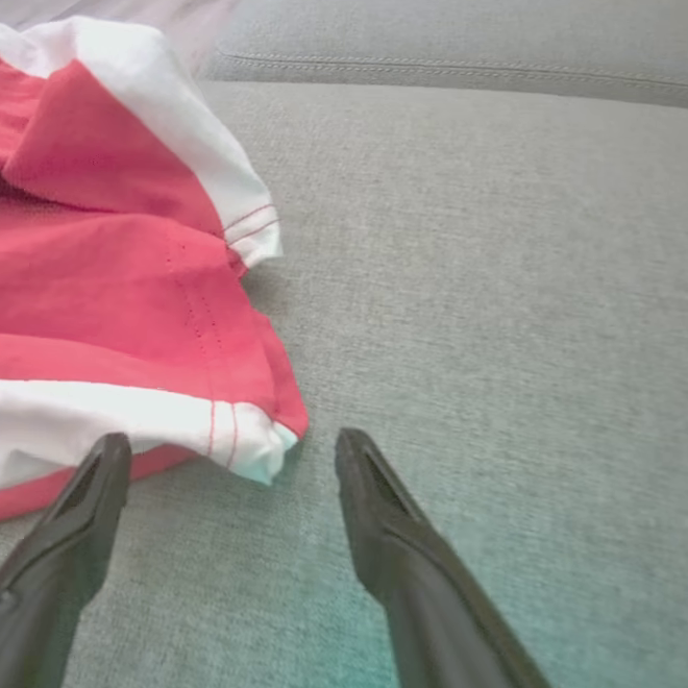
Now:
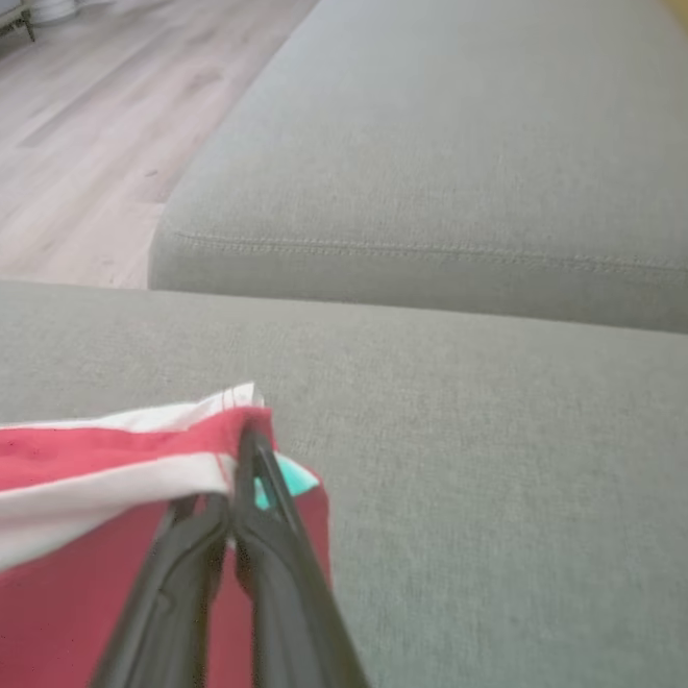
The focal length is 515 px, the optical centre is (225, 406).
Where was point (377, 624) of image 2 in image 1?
[563, 240]
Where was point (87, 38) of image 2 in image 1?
out of view
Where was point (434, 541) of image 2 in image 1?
[596, 193]
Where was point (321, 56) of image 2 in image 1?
out of view
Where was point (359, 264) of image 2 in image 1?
[427, 81]
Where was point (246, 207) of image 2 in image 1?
[309, 29]
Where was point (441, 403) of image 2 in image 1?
[567, 121]
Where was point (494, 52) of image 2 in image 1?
out of view
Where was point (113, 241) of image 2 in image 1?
hidden
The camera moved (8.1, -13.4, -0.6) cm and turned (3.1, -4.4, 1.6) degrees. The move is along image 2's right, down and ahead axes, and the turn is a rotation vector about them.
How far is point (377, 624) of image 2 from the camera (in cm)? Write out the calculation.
Same point in image 1: (563, 240)
Lens distortion: small
Without the rotation = (563, 240) rotated by (-3.1, 4.4, -1.6) degrees = (612, 252)
Shift in y = 252 − 624 = -372 px
Pixels from centre = 252 − 406 = -154 px
Depth = (focal length × move down − pixels from centre × move ahead) / shift = (515 × (-13.4) − (-154) × (-0.6)) / (-372) = (-6901 − 92.4) / (-372) = -6993.4 / (-372) = 18.8 cm
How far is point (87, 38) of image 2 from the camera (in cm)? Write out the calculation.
Same point in image 1: out of view, so can't triangulate
Depth by eye ≈ 245.2 cm
